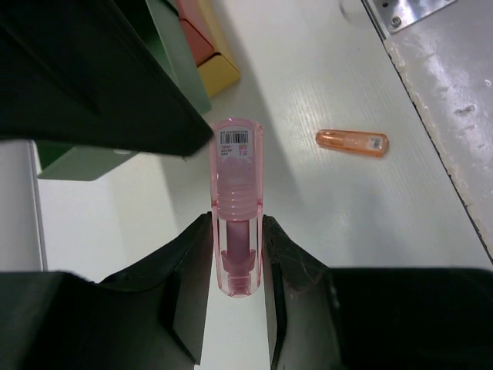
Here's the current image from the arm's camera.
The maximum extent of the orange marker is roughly 0.087 metres.
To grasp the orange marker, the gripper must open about 0.026 metres.
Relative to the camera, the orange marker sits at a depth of 0.355 metres.
